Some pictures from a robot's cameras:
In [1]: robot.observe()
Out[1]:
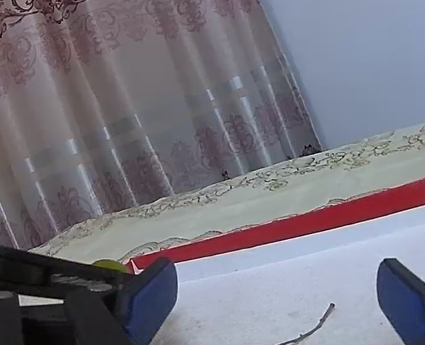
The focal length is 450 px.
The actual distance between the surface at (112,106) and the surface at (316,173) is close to 76 cm.
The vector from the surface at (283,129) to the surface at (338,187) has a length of 99 cm.
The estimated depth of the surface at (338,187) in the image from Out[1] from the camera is 50 cm.
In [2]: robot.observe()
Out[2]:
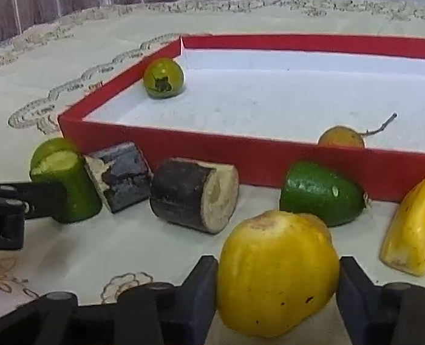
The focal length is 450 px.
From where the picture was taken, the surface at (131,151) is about 25 cm away.
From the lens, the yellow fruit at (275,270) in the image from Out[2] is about 12 cm away.
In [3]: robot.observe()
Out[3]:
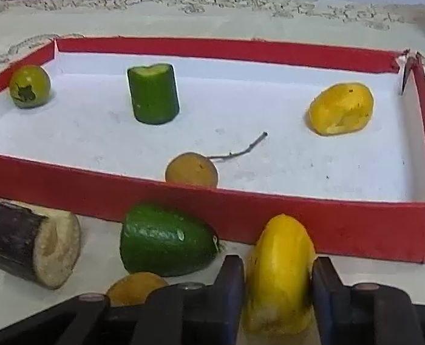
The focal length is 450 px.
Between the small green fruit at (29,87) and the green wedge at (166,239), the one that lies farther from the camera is the small green fruit.
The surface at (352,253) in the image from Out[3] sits 19 cm from the camera.
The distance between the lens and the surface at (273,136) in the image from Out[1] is 145 cm.
